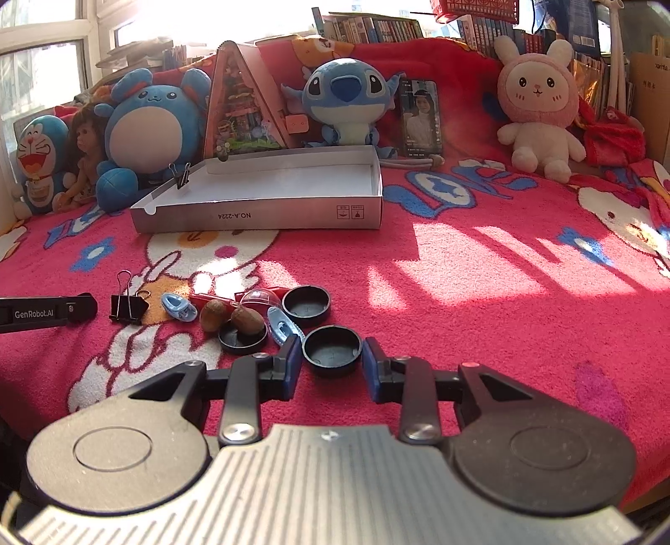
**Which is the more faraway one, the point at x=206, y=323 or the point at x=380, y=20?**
The point at x=380, y=20.

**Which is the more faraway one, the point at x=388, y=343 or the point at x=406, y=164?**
The point at x=406, y=164.

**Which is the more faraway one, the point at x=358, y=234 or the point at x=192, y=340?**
The point at x=358, y=234.

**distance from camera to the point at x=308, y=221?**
Around 31.3 centimetres.

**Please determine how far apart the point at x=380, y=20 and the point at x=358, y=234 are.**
Around 54.3 centimetres.

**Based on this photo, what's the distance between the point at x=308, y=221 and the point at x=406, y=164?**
Around 24.7 centimetres.

